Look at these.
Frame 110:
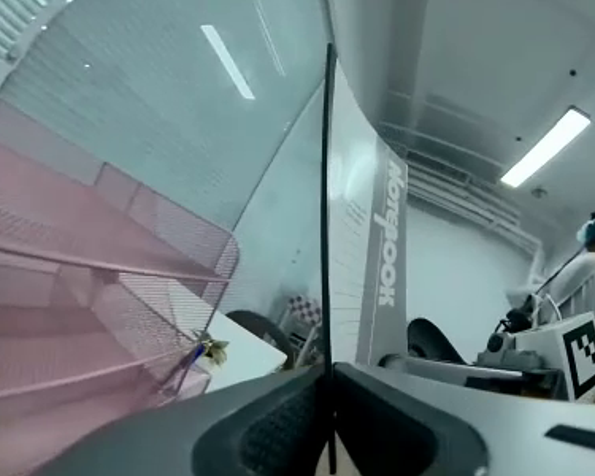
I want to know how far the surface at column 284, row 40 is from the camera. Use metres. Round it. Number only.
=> 1.0
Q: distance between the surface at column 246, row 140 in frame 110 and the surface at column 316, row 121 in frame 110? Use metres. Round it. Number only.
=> 0.7
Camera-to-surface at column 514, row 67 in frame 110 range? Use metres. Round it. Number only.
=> 1.3
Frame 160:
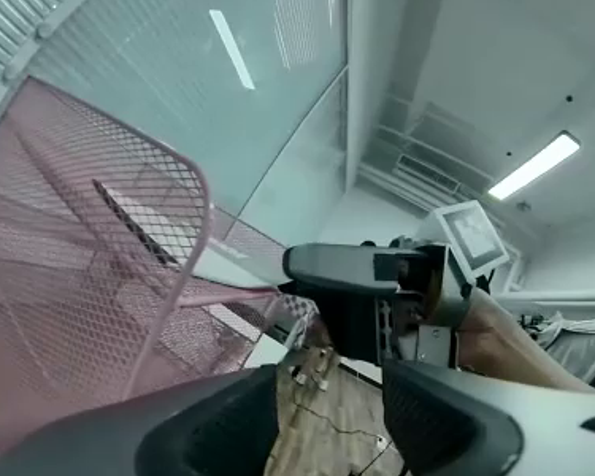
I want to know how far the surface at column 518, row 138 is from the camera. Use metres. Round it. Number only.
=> 1.9
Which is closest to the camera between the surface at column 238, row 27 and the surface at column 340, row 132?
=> surface at column 238, row 27
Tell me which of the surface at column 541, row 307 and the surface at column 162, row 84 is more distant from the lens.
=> surface at column 541, row 307
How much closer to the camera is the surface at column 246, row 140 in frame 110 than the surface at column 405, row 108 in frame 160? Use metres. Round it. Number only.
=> 1.5
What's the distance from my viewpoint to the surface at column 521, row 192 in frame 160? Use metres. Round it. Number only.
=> 2.3
